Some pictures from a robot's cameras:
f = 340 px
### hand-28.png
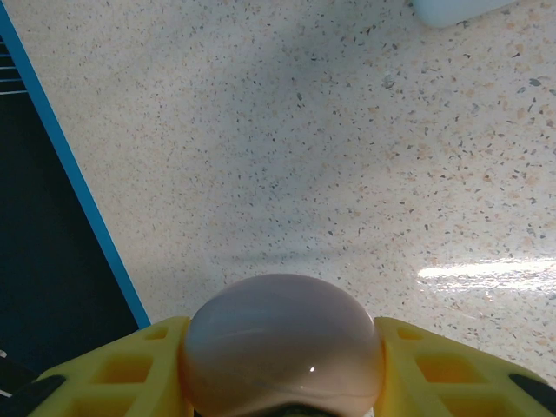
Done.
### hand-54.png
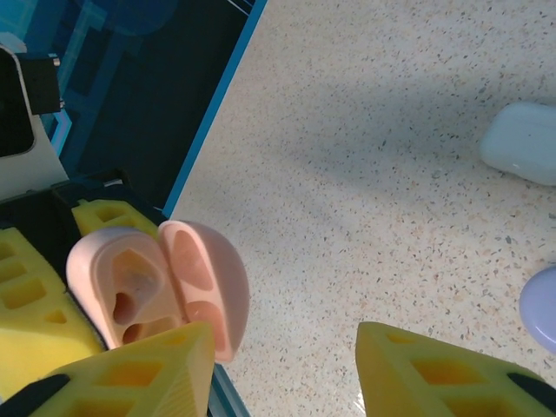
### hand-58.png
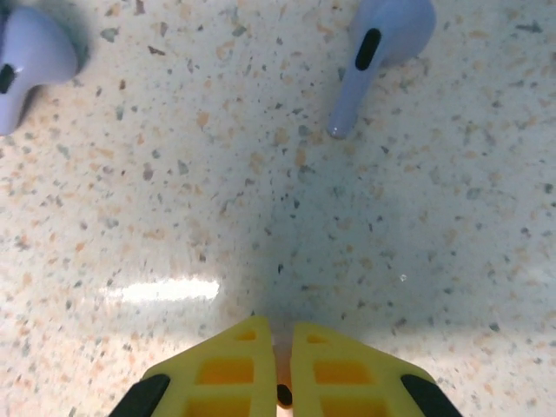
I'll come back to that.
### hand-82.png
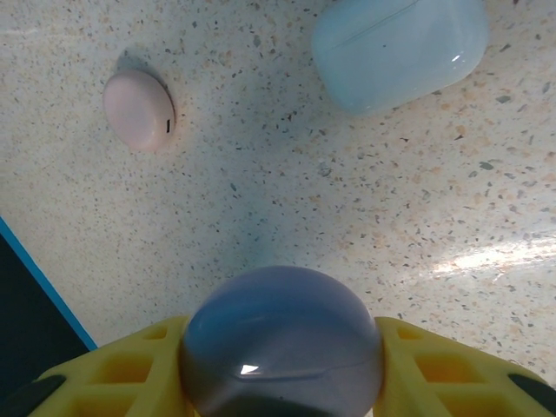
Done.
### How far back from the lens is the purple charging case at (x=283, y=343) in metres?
0.069 m

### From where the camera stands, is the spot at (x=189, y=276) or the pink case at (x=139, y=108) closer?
The pink case at (x=139, y=108)

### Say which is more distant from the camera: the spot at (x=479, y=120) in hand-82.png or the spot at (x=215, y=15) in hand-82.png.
The spot at (x=215, y=15) in hand-82.png

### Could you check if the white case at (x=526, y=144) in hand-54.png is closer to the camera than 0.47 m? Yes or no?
Yes

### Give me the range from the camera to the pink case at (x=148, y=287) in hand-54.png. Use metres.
0.097 m

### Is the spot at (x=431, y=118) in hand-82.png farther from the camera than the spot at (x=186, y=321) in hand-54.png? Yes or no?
Yes

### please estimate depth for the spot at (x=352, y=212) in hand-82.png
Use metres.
0.180 m

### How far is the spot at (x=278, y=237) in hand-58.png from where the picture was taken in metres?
0.092 m

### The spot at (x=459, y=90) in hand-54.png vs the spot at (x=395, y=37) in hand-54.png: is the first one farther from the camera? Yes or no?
No

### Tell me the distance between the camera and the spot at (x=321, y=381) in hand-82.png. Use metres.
0.069 m

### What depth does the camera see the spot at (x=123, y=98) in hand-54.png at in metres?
0.608 m

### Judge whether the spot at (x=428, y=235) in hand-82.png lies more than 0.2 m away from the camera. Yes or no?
No

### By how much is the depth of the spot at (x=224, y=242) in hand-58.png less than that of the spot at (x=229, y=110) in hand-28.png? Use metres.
0.192 m

